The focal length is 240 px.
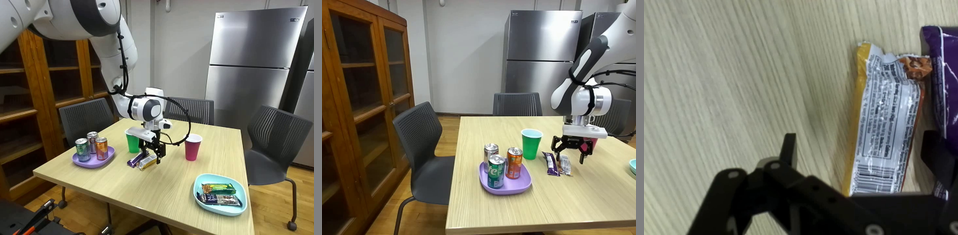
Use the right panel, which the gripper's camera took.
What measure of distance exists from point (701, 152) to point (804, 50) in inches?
4.41

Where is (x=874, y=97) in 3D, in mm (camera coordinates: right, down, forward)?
(49, -13, 158)

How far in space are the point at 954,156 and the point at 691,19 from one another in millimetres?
183

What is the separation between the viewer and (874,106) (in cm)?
15.9

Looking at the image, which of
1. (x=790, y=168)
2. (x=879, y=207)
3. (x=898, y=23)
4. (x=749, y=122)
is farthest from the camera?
(x=749, y=122)

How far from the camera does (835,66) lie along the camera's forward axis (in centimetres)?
16.9

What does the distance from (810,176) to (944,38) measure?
0.417 ft

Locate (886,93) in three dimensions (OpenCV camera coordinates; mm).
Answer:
(57, -16, 156)

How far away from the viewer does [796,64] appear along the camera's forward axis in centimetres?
17.0

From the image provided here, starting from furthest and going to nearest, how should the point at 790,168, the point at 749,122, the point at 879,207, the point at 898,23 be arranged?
the point at 749,122, the point at 898,23, the point at 790,168, the point at 879,207

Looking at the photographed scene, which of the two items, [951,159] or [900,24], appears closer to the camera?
[951,159]

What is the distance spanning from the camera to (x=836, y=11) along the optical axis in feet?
0.524

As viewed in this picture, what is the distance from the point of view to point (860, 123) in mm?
162

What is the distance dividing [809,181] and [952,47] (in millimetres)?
130

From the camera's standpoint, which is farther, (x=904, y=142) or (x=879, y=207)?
(x=904, y=142)

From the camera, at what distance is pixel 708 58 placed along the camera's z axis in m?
0.173

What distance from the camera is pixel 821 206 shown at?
8.2 centimetres

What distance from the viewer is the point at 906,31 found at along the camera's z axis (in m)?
0.160

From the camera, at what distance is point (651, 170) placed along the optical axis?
0.199 m

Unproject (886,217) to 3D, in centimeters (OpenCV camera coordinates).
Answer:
(3.0, 3.5, 8.3)

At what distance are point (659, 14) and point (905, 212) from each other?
0.188 m

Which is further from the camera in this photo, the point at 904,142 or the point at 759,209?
the point at 904,142

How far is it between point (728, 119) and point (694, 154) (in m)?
0.041
